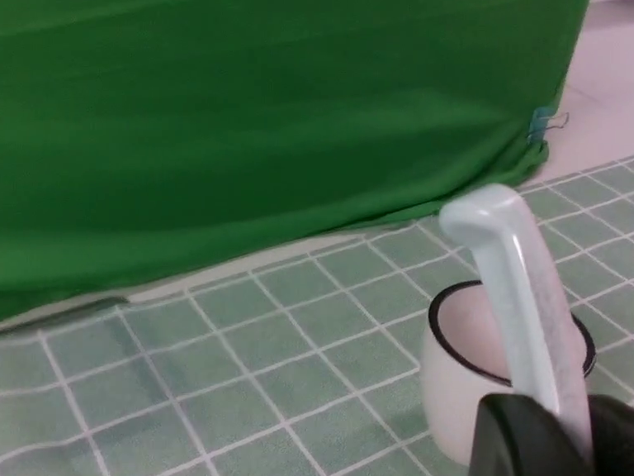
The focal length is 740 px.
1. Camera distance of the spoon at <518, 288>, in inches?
Around 4.2 inches.
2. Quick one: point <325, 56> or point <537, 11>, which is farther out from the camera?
Point <537, 11>.
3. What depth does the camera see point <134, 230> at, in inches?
Around 18.1 inches.
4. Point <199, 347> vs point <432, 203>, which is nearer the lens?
Point <199, 347>.
